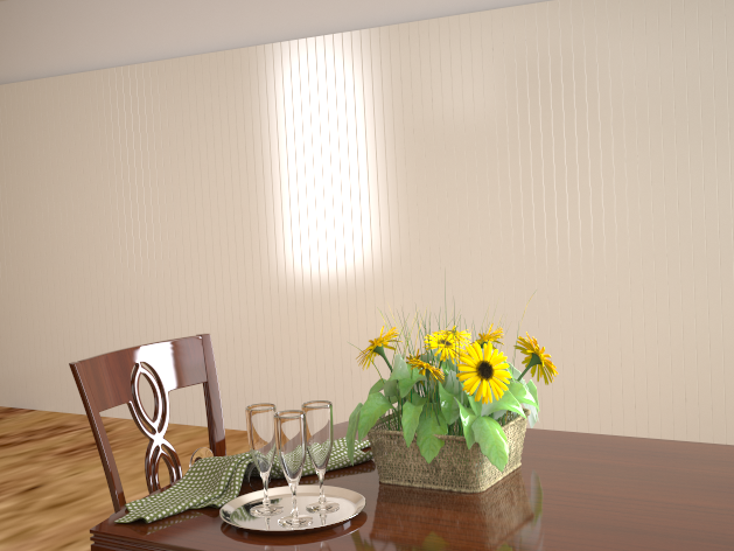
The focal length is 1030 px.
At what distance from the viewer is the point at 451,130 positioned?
4565mm

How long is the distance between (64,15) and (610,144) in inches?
131

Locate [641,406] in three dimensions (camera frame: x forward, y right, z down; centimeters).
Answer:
(424, 112, 53)

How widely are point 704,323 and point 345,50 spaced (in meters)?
2.03

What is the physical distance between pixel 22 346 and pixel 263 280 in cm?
189

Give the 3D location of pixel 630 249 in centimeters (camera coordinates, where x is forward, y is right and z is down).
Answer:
(420, 107, -11)

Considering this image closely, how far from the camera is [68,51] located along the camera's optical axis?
19.2 ft

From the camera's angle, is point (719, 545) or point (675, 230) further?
point (675, 230)

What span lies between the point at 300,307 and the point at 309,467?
3.49 metres

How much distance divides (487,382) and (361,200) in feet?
11.4

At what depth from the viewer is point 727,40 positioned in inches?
154

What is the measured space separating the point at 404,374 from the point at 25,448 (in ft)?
13.7

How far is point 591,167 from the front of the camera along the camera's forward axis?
4249 millimetres

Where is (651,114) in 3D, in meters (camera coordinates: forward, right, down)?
(4.10, 1.13, -0.64)

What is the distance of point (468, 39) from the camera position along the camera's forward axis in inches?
176

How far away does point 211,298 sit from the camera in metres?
5.38

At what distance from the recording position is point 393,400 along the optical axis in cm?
159

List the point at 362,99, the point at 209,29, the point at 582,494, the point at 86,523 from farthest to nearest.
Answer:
the point at 209,29 > the point at 362,99 > the point at 86,523 > the point at 582,494

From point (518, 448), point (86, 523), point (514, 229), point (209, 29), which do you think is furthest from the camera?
point (209, 29)

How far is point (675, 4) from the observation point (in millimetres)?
4005

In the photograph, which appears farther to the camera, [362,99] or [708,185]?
[362,99]

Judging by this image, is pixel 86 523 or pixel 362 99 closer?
pixel 86 523

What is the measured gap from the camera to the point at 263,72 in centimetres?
507
